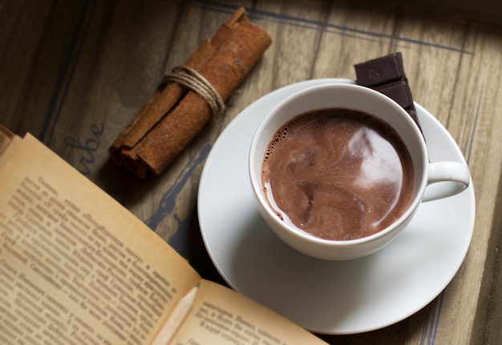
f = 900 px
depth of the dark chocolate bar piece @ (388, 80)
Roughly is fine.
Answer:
48cm.
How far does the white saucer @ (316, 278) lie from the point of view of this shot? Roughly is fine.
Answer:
47cm.
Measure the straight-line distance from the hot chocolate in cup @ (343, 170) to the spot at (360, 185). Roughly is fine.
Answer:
1cm.
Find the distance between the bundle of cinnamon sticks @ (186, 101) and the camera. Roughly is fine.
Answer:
51cm.
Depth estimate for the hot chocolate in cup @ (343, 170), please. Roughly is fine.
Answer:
45cm.
